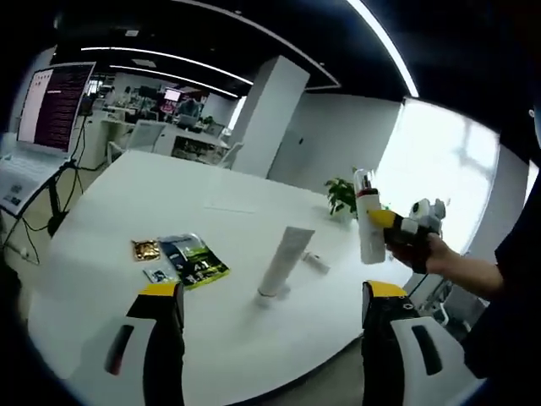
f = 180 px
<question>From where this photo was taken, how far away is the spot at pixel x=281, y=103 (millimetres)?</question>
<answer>2859 millimetres.</answer>
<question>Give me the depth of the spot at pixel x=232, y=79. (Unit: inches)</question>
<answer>199.5 inches.</answer>
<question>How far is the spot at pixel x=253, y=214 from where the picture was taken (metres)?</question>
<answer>0.718 metres.</answer>
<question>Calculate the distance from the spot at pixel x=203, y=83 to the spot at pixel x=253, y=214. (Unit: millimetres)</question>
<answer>6395 millimetres.</answer>
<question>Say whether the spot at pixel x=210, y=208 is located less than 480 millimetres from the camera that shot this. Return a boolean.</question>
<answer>False</answer>
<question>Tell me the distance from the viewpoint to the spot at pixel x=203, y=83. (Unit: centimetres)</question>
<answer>488.2 centimetres.</answer>
